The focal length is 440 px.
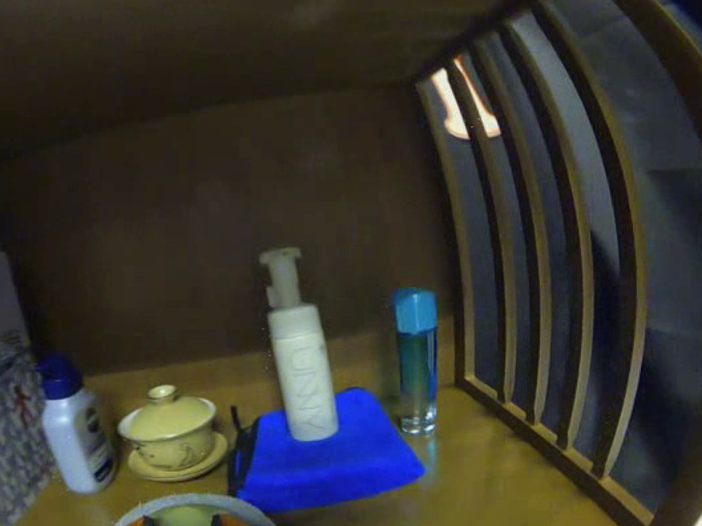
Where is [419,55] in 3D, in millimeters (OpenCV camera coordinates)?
(80, -206, 340)

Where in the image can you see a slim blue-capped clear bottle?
(415, 359)

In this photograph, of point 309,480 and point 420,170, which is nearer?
point 309,480

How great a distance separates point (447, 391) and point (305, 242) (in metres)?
0.23

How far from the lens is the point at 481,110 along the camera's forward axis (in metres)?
0.33

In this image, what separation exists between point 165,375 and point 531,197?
375 mm

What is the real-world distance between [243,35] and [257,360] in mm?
330

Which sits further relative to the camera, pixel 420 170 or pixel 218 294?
pixel 420 170

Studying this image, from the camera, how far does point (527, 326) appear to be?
356mm

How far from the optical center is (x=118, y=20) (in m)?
0.18

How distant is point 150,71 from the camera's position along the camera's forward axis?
271 mm

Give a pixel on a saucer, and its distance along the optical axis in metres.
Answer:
(181, 474), 0.277 metres

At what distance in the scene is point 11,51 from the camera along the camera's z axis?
6.49 inches

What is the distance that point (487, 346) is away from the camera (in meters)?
0.41

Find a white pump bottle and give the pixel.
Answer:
(302, 352)

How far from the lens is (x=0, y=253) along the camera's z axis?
0.29 meters

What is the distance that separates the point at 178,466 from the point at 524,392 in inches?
11.78

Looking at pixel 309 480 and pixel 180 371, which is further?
pixel 180 371

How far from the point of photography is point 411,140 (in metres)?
0.44

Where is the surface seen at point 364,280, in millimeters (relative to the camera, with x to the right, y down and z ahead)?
(14, 20, 435)
